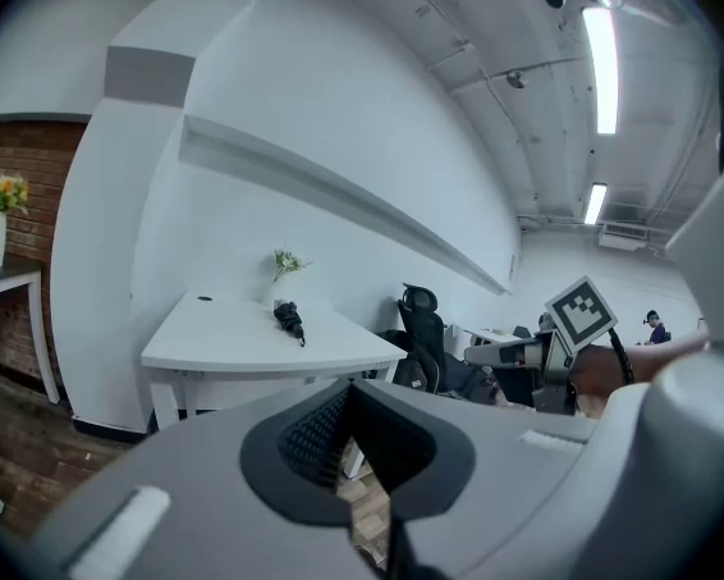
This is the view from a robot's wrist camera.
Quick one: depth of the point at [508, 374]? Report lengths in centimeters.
19.7 centimeters
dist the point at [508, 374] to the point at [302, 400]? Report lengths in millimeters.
243 millimeters
